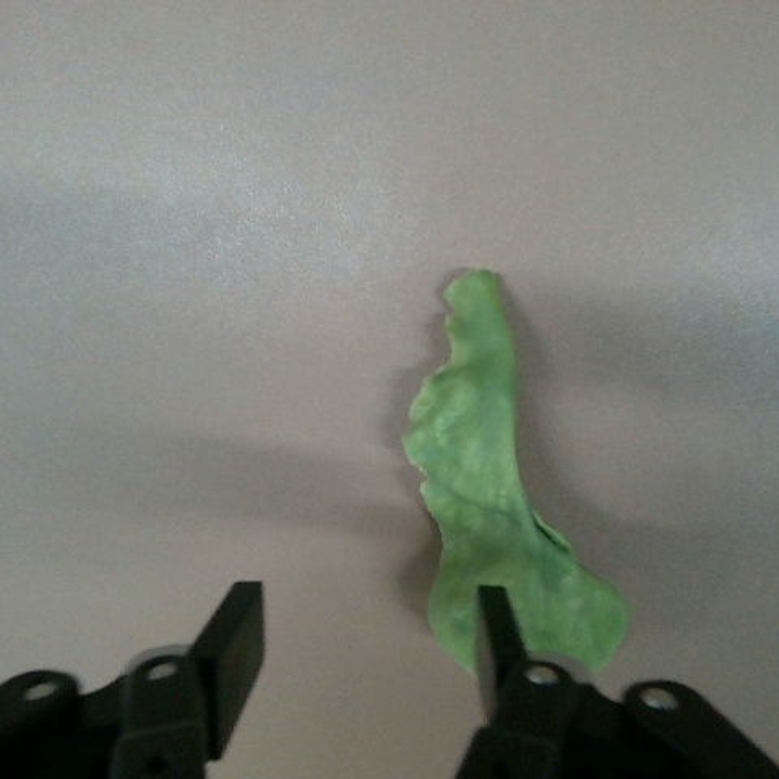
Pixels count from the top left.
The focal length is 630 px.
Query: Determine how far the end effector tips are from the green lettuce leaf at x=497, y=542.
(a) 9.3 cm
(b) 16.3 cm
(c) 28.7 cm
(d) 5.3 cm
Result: d
